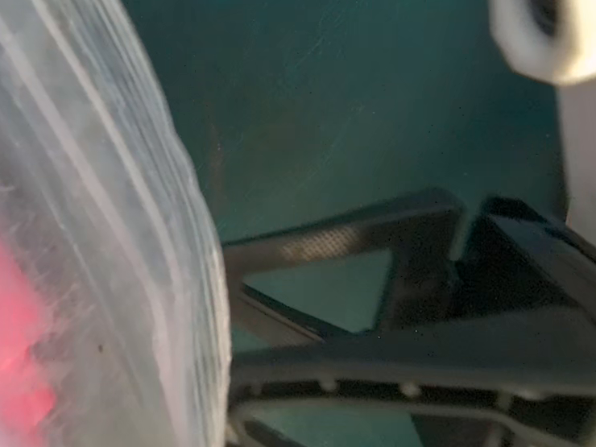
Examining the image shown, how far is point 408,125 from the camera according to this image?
32.3 cm

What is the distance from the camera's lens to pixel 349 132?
29.9 centimetres

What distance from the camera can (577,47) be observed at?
0.341 ft

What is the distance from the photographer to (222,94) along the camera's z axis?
10.08 inches

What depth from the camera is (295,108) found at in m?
0.280

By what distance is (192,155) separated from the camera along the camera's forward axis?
9.80 inches

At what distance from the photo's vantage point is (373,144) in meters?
0.309

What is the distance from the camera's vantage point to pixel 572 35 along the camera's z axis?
0.103 meters
